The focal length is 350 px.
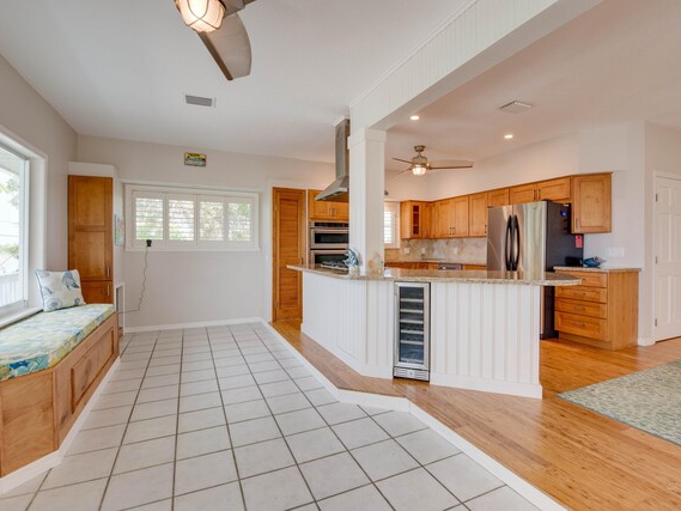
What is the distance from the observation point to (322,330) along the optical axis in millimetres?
4047

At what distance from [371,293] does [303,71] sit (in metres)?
2.02

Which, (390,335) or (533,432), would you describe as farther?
(390,335)

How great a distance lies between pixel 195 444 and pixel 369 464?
110 centimetres

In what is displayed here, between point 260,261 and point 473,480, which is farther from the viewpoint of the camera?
point 260,261

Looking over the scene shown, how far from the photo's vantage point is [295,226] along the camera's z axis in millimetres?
5583

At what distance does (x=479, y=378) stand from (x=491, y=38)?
2375 mm

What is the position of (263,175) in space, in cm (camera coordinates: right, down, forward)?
(-124, -131, 571)

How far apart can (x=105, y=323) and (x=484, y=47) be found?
3.79 meters

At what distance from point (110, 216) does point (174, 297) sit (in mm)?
1543

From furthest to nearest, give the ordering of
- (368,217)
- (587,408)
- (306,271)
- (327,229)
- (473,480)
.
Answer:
1. (327,229)
2. (306,271)
3. (368,217)
4. (587,408)
5. (473,480)

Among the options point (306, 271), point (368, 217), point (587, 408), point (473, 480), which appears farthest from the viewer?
point (306, 271)

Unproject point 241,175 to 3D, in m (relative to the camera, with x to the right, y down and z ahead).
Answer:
(-1.57, -1.27, 5.57)

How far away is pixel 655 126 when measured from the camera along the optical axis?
419cm

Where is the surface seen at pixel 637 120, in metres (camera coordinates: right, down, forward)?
(3.55, -1.62, 4.05)

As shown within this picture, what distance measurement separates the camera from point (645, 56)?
2.65 metres

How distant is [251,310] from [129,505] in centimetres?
413

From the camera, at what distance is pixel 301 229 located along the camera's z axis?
5.61 metres

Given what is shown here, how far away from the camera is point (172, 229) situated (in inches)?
211

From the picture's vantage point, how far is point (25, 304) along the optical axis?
11.2 feet

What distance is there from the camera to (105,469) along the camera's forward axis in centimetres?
199

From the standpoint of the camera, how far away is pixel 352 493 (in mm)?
1743

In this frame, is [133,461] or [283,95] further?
[283,95]
